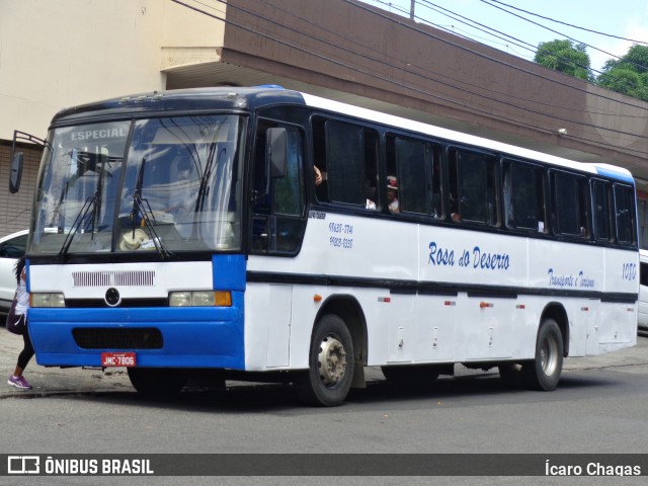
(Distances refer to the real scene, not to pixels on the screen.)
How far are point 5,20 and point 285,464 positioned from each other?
14361 mm

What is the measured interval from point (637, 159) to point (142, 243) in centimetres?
3044

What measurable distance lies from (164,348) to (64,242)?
1.57 meters

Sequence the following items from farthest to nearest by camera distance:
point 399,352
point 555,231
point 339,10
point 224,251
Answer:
point 339,10 → point 555,231 → point 399,352 → point 224,251

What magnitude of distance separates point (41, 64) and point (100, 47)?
1442 mm

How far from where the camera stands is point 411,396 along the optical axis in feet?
49.0

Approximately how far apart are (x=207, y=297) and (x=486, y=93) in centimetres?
2226

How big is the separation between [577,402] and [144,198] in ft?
21.5

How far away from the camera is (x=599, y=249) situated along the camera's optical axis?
59.6 ft

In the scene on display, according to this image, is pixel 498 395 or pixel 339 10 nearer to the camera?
pixel 498 395

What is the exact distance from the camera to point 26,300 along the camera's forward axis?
12.4 metres

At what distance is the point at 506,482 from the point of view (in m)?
8.20

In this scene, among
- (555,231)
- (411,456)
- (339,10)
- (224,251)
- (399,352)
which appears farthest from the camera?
(339,10)

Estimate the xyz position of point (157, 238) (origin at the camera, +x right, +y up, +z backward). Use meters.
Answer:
(-1.55, 0.04, -11.13)

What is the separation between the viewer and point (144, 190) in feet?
37.1

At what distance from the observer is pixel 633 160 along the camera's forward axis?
38844 mm

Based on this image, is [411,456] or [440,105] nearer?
[411,456]

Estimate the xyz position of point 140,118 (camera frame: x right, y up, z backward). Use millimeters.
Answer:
(-1785, 1204, -11609)

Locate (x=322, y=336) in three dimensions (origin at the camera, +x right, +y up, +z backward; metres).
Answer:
(-0.02, -0.95, -12.07)

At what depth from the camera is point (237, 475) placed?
782 centimetres

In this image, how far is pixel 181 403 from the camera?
1234 centimetres

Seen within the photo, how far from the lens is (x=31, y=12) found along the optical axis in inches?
830

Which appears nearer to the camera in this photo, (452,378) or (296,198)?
(296,198)
